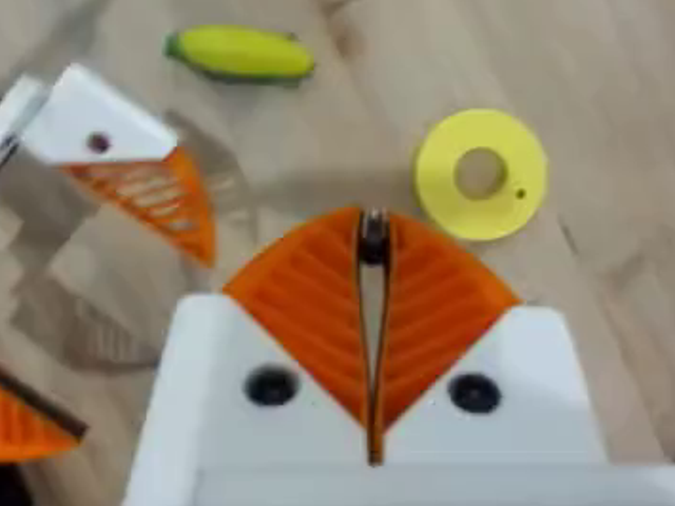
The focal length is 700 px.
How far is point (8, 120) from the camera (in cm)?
26.6
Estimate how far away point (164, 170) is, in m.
0.29
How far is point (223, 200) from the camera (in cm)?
46.8
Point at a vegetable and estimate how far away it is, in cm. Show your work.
Position in the image: (240, 54)
Opposite edges: (164, 51), (312, 56)
Span in pixels = sqrt((312 - 164)^2 + (56 - 51)^2) = 148 px
Real span: about 9.3 cm
Distance = focal length * real span / span in pixels = 700 * 9.3 / 148 = 44.0 cm
